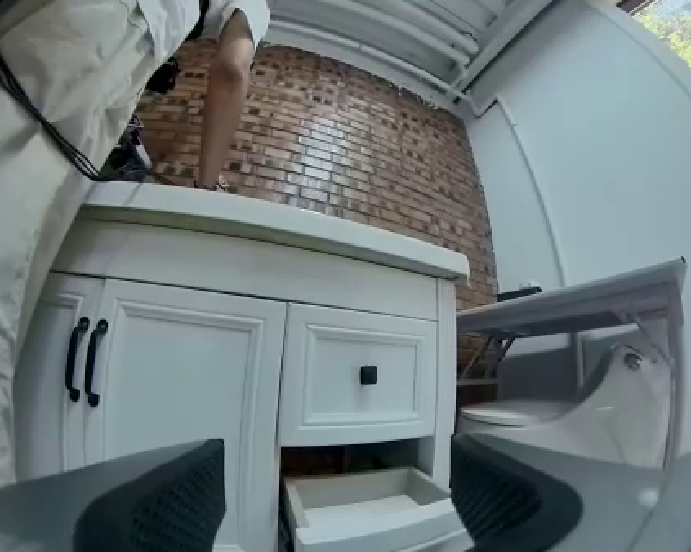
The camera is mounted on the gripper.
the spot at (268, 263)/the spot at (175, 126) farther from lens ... The spot at (175, 126)
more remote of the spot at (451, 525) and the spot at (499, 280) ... The spot at (499, 280)
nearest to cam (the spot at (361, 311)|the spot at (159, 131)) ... The spot at (361, 311)
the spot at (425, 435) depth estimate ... 38.2 centimeters
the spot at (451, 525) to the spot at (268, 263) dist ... 46.3 centimeters
